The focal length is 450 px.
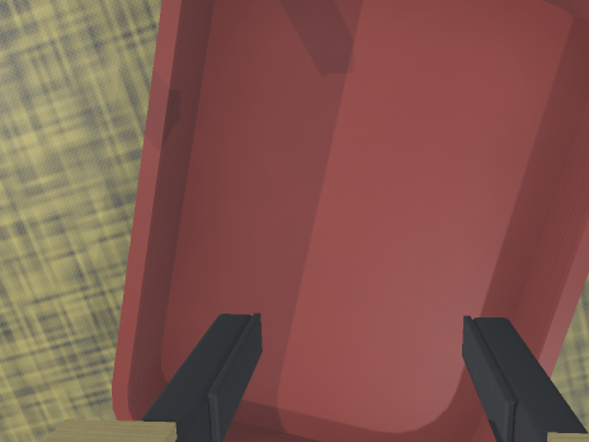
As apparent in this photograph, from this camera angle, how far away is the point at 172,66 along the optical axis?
7.35 inches

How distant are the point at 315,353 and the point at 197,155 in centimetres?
12.3

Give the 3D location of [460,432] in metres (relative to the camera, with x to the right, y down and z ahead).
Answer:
(0.093, 0.118, 0.245)

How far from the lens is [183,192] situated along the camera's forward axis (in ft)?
0.770

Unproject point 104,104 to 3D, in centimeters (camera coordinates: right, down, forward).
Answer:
(-9.5, -5.9, 23.6)

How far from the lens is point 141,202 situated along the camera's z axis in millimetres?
203

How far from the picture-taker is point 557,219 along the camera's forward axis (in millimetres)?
200

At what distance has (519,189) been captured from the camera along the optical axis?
0.687 ft

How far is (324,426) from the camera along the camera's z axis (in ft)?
0.844

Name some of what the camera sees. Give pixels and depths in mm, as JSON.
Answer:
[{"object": "tray", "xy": [373, 183], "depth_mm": 220}]

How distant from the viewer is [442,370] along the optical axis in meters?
0.238

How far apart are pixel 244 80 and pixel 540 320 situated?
0.181 meters

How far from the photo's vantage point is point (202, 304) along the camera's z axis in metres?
0.251
